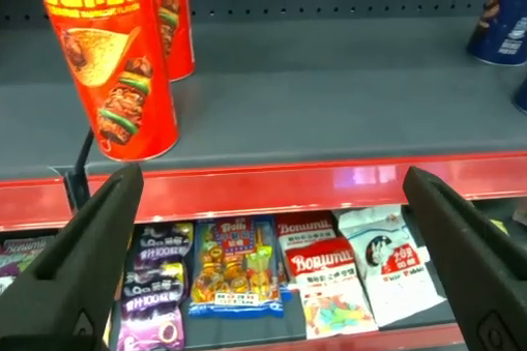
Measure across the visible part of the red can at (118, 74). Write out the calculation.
Actual size: about 6.0 cm
Edges: (75, 83), (166, 66)
Apparent size = sqrt((166 - 75)^2 + (83 - 66)^2) = 93 px
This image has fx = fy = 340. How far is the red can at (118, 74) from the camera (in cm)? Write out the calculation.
Distance = focal length * actual size / apparent size = 340 * 6.0 / 93 = 21.9 cm
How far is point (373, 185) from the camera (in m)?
0.276
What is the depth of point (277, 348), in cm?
56.4
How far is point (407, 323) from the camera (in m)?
0.594
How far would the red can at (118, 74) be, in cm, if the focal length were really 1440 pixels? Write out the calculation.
Distance = focal length * actual size / apparent size = 1440 * 6.0 / 93 = 92.9 cm
